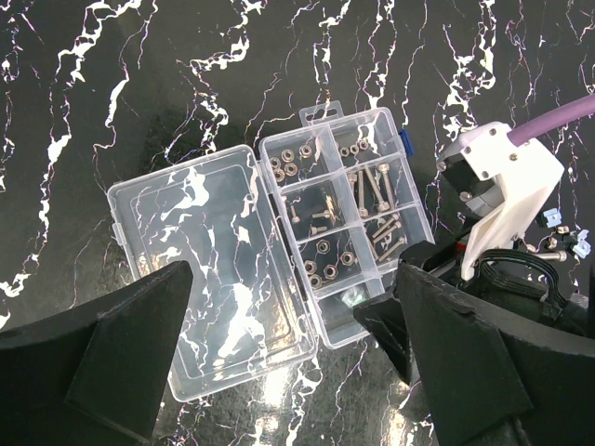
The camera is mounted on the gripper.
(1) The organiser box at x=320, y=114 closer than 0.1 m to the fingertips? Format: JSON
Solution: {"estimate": false}
